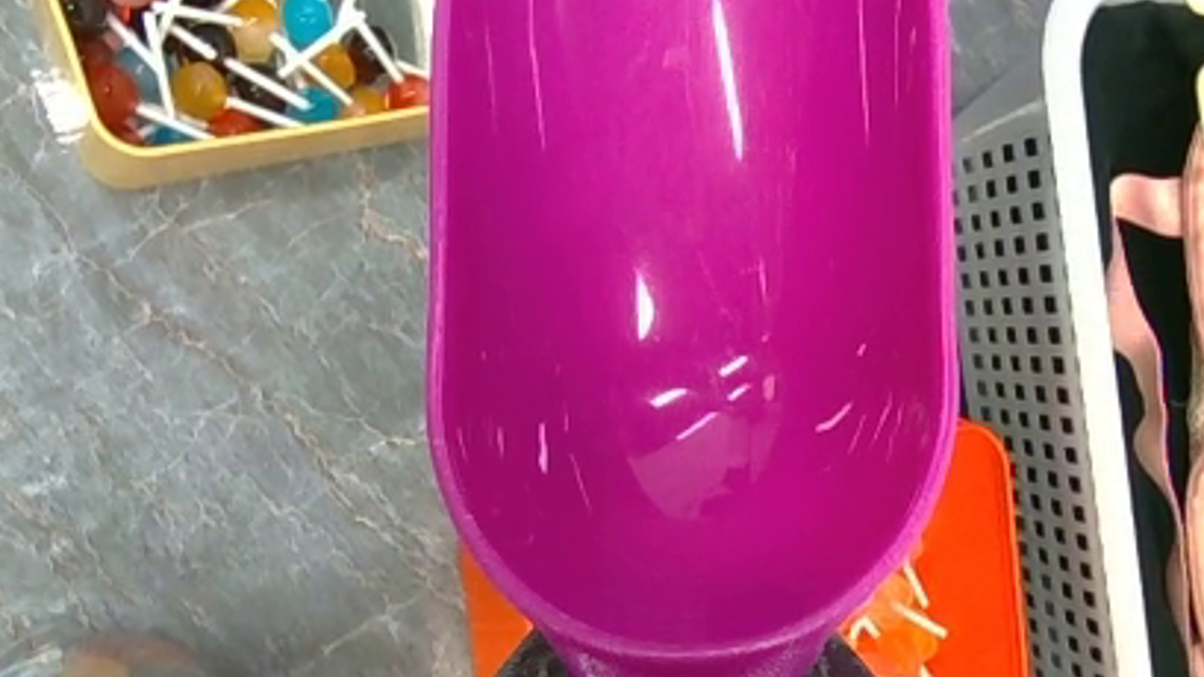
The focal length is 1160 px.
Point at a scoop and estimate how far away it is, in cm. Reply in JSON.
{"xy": [693, 372], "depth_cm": 13.9}
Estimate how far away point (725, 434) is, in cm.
13.9
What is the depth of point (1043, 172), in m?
0.369
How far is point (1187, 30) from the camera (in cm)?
37.2
